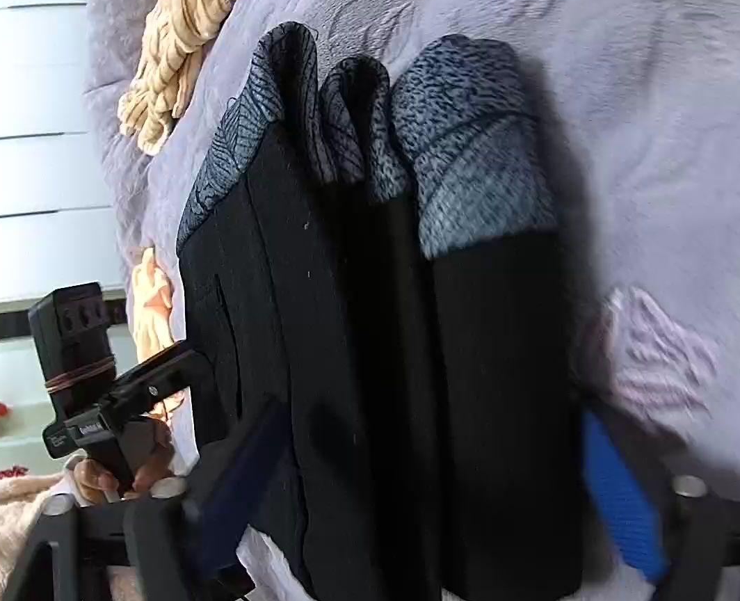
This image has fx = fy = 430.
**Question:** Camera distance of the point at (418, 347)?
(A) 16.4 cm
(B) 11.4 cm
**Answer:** (B)

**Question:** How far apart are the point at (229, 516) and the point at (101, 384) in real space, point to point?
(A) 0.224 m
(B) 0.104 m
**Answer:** (A)

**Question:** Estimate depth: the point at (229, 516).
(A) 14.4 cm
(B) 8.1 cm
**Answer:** (B)

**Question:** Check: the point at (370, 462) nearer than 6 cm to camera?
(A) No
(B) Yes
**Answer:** (A)

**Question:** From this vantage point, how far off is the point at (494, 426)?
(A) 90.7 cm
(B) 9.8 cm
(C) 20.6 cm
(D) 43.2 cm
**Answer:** (B)

